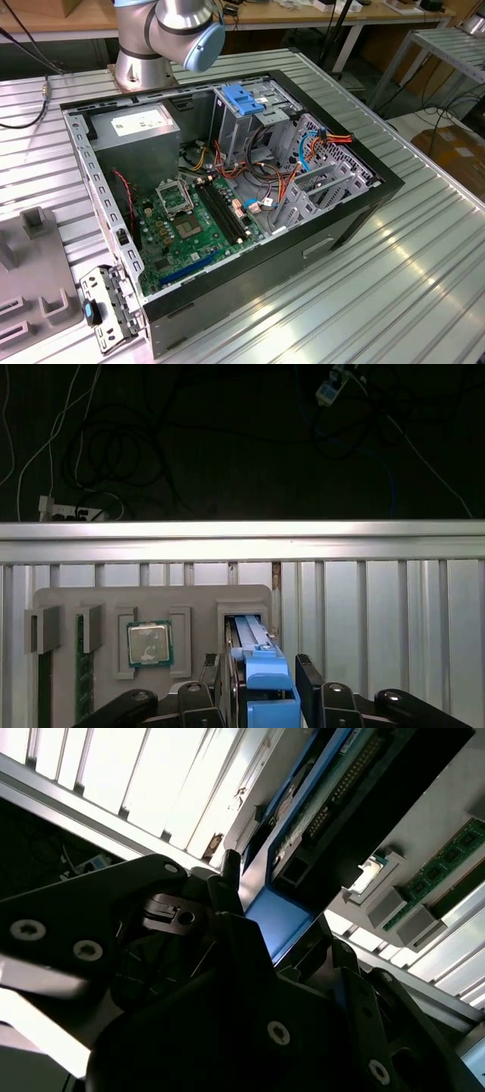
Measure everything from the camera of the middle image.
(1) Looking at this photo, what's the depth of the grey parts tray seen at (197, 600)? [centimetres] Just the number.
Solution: 26.1
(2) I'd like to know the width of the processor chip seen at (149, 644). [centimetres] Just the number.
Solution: 3.6
